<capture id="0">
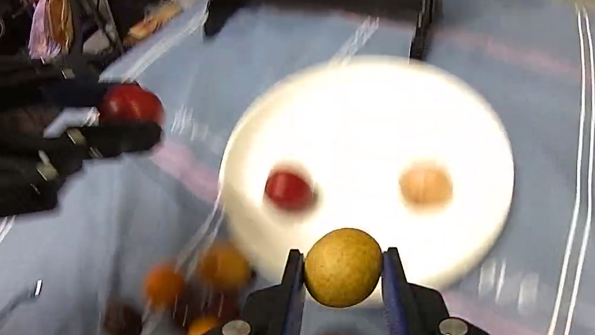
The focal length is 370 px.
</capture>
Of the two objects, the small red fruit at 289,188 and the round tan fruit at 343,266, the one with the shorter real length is the round tan fruit.
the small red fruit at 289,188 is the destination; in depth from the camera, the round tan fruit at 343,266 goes farther
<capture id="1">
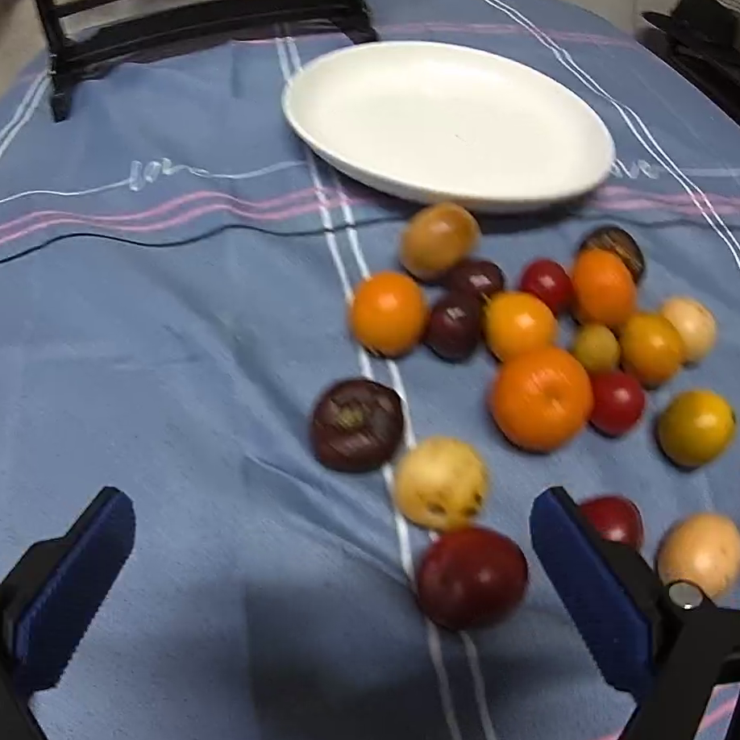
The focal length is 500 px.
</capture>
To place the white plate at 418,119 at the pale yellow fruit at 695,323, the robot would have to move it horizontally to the right in the image.
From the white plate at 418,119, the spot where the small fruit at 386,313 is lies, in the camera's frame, 44 millimeters left, 167 millimeters down and 135 millimeters back.
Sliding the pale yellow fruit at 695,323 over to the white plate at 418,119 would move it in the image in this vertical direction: up.
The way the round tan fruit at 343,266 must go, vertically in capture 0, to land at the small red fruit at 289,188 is up.
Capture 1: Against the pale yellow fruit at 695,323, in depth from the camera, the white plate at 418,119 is farther.
